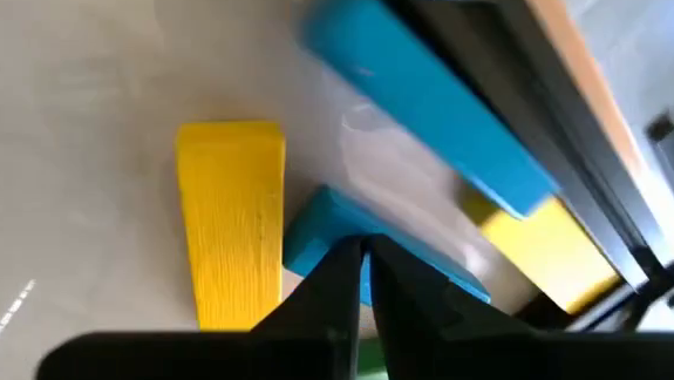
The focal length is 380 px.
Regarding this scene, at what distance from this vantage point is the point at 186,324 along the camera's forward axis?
128 mm

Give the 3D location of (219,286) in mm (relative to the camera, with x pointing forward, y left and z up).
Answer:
(100, 31, -26)

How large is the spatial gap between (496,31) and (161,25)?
7.5 cm

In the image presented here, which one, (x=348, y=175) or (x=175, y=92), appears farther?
(x=348, y=175)

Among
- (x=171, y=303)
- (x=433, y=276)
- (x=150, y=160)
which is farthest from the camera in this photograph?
(x=171, y=303)

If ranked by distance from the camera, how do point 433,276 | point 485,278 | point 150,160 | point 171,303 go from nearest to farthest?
point 433,276 → point 150,160 → point 171,303 → point 485,278

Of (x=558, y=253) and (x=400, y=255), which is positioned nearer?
(x=400, y=255)

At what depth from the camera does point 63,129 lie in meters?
0.091

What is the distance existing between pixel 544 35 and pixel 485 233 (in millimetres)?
56

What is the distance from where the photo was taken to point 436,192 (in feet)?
0.406

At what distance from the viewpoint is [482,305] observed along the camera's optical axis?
0.066m

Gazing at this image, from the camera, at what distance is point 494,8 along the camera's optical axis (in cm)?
8.3

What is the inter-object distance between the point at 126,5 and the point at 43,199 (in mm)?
56

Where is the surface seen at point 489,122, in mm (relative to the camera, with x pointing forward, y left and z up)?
(93, -37, 16)

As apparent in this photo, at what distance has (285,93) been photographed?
0.099 meters

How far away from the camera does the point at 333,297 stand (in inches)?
2.70

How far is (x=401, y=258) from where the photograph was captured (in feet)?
0.285

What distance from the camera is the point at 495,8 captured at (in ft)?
0.271

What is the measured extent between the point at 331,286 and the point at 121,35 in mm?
73

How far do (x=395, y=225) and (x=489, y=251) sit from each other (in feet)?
0.135

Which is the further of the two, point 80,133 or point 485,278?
point 485,278

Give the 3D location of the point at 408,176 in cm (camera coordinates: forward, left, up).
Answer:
(11.9, -2.2, 0.4)

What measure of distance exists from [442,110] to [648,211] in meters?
0.091
